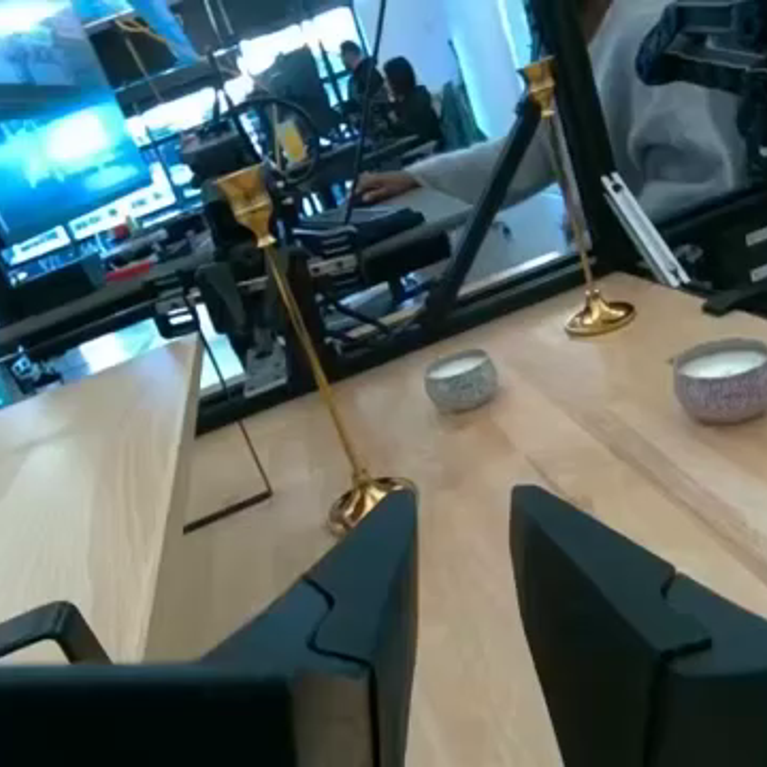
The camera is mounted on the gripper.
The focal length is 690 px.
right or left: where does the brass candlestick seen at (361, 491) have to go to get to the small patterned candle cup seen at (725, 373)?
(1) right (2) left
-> 1
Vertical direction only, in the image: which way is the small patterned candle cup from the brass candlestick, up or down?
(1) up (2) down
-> 1
